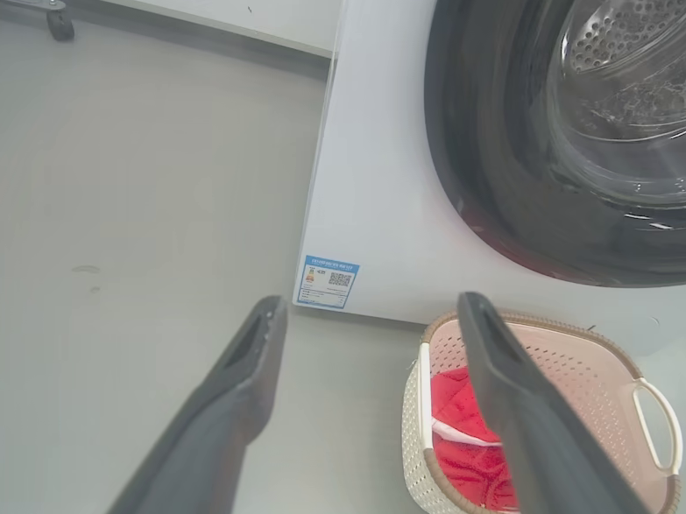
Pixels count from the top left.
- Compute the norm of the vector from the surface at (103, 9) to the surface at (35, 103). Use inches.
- About 13.7 in
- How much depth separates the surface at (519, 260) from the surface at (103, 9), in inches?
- About 23.6 in
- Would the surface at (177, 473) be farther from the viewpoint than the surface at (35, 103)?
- Nope
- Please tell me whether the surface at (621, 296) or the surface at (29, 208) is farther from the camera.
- The surface at (29, 208)
